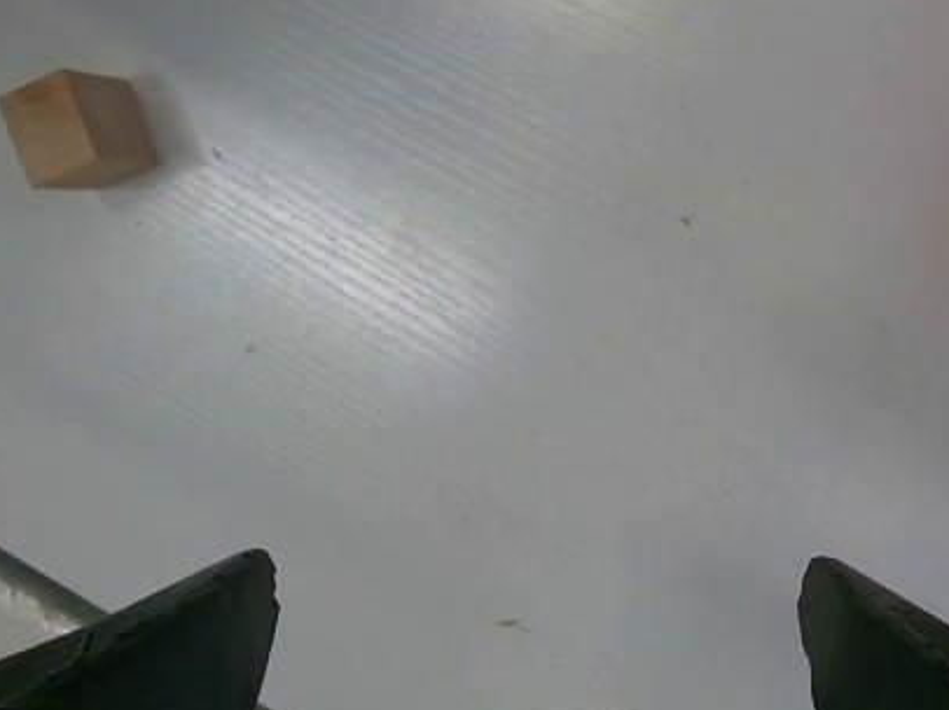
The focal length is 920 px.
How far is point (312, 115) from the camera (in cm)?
30.4
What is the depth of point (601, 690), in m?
0.339
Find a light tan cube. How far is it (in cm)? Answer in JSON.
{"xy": [78, 131], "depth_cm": 29.2}
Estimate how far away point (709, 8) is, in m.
0.269
